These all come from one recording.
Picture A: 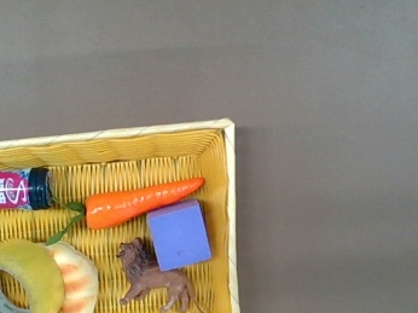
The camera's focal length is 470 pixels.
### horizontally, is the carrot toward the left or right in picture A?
left

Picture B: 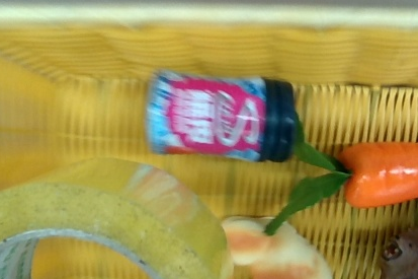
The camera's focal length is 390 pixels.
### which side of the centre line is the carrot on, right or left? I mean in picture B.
right

